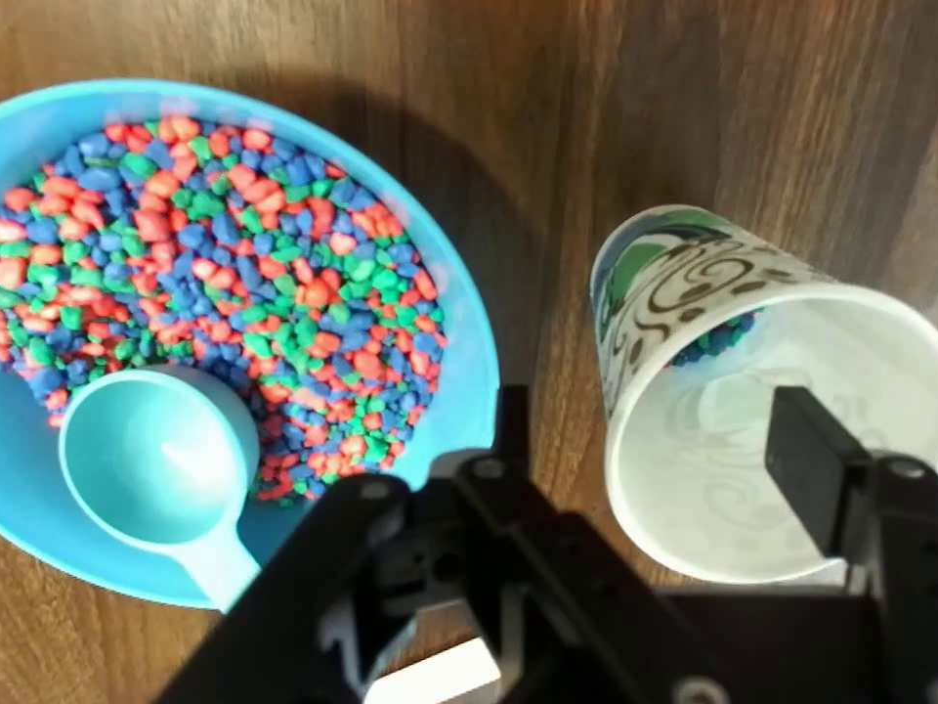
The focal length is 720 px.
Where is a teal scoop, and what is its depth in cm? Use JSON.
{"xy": [162, 460], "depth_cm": 24.9}
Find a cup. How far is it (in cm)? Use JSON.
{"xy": [669, 294], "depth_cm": 18.6}
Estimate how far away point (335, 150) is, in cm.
18.8
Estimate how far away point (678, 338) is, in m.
0.16
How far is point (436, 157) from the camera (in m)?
0.25
